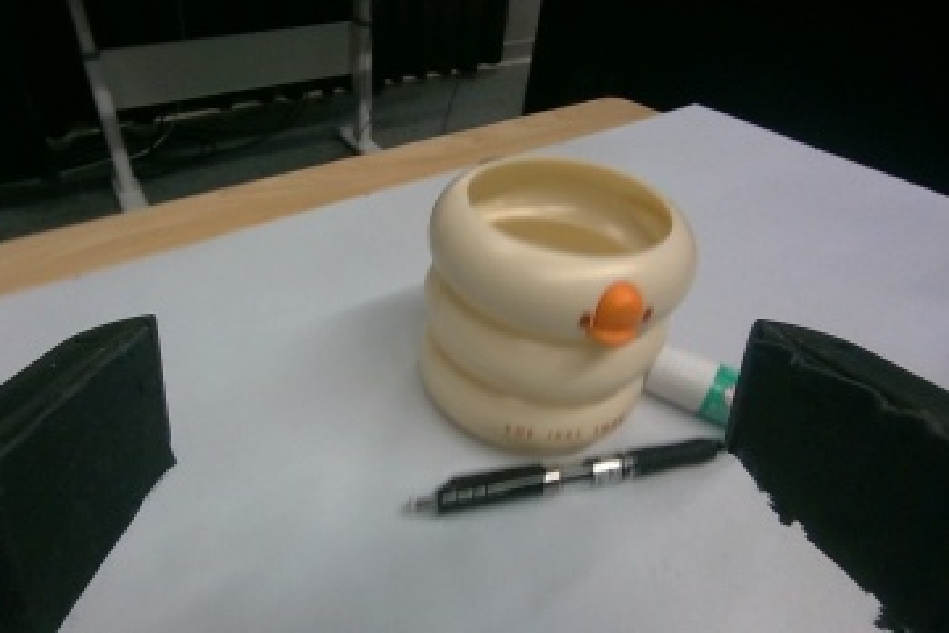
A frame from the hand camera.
Q1. Check whether the cream pen holder measures more than 0.18 m from side to side. Reply YES or NO.
A1. NO

Q2. what's the real distance the cream pen holder located at (562, 272) to the black pen located at (523, 481)
Roughly is fine.
A2. Roughly 0.09 m.

Q3. Of the cream pen holder and the black pen, which is a longer way from the camera?
A3. The black pen lies farther out.

